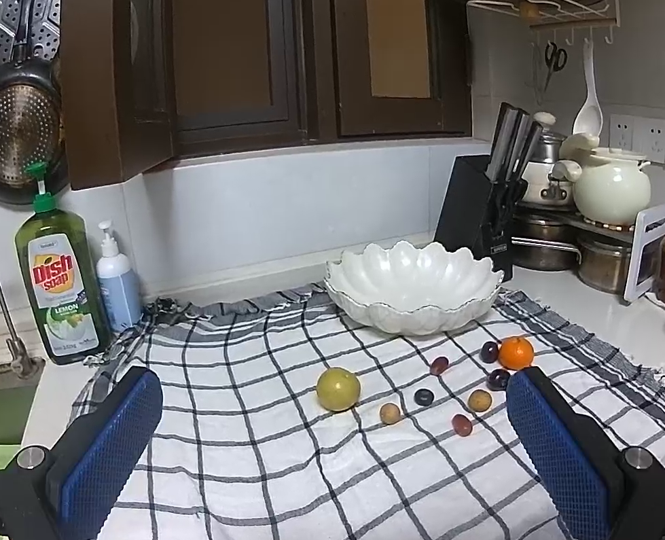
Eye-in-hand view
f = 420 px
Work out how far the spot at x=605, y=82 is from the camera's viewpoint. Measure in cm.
70.0 cm.
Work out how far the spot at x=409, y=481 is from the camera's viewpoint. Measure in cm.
34.3 cm.
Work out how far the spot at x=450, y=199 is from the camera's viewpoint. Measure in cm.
76.0 cm.
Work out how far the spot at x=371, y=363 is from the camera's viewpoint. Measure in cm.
53.4 cm.
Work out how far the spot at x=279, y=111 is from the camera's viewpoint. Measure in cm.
81.6 cm.
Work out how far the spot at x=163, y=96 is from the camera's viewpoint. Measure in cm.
56.0 cm.
